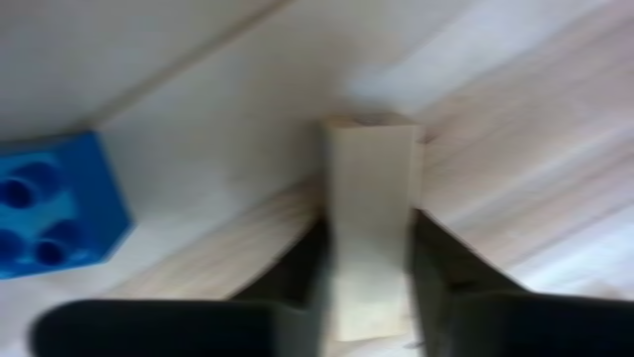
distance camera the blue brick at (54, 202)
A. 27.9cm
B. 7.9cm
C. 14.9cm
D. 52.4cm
B.
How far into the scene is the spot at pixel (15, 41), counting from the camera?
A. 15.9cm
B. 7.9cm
B.
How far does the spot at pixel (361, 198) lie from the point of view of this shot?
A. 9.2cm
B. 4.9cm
A.
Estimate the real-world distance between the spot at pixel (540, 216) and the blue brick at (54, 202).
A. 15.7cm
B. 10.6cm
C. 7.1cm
A.
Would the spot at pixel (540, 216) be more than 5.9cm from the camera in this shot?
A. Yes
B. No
A.
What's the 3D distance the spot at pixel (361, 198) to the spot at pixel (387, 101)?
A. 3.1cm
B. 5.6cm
A.
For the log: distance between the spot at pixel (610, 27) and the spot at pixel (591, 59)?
1.0cm
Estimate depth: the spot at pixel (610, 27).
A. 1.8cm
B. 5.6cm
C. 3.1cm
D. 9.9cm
D.
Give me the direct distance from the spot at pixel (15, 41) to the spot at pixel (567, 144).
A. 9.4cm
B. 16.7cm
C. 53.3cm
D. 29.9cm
B.
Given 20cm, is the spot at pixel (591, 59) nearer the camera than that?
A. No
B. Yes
B.
